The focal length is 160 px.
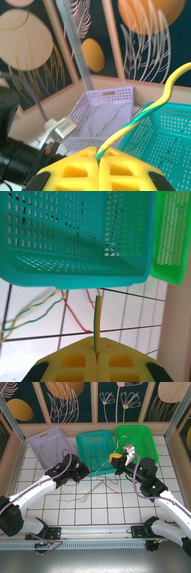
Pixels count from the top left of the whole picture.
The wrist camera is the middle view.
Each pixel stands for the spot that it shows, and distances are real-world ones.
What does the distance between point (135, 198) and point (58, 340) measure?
0.300m

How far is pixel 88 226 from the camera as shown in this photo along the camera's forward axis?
311 millimetres

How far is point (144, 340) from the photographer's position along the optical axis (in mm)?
546

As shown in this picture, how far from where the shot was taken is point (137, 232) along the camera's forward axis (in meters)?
0.296

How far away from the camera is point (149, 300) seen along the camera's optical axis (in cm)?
54.5

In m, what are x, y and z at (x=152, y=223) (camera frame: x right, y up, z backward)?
(0.104, 0.114, -0.285)

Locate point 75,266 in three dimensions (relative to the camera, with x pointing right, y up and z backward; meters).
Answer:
(-0.029, 0.029, -0.229)

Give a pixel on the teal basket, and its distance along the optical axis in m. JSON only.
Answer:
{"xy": [67, 276], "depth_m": 0.161}

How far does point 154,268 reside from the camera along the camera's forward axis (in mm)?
518

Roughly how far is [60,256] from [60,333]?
5.51 inches

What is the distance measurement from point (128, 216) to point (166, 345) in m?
0.586

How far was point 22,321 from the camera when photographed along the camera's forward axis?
0.236 meters

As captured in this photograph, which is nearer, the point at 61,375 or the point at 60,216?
the point at 61,375

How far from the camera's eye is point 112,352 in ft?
0.235

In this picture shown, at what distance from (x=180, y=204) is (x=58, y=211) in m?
0.433

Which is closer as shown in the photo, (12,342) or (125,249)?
(12,342)

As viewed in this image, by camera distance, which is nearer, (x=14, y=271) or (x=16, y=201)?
(x=14, y=271)

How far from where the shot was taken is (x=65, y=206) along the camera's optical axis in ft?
0.887
